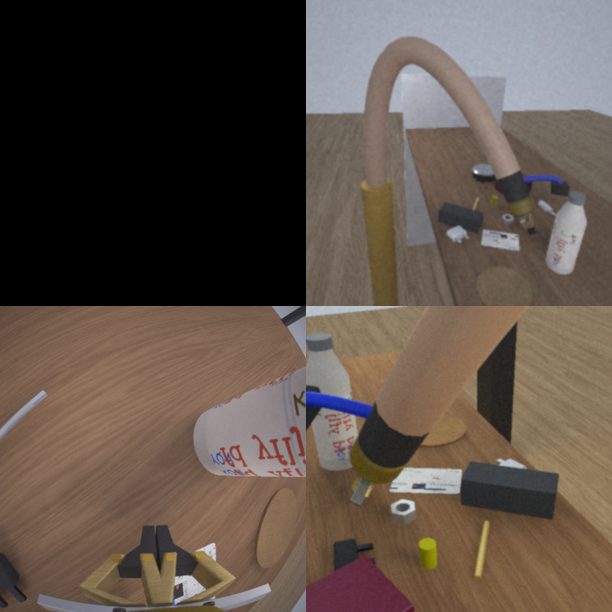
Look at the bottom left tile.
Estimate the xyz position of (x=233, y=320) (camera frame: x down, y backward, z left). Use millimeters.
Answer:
(-185, -173, -114)

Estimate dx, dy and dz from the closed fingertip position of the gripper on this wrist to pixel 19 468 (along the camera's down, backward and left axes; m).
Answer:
(-0.040, 0.018, 0.083)

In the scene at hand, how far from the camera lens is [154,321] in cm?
12.7

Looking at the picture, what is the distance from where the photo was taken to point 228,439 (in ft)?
0.317

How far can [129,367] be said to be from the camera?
0.116 meters

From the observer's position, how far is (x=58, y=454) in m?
0.097

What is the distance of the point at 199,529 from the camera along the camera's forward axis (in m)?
0.129

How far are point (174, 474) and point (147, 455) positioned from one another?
0.077ft

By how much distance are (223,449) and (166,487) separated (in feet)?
0.148

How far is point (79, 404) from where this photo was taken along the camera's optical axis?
0.103 m

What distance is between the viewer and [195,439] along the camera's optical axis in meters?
0.129

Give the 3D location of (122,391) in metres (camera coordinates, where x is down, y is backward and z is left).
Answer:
(-0.046, -0.113, 0.020)

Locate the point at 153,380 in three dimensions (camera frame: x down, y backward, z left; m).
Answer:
(-0.058, -0.122, -0.001)

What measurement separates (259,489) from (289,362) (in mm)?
256

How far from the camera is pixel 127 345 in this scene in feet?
0.383

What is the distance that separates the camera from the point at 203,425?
12.0cm

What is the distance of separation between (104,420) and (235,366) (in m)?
0.148

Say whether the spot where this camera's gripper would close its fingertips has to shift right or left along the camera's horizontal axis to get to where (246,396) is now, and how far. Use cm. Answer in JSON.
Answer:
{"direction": "right", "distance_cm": 5.2}

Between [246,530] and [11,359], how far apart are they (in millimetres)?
248

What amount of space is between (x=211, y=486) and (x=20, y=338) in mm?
191
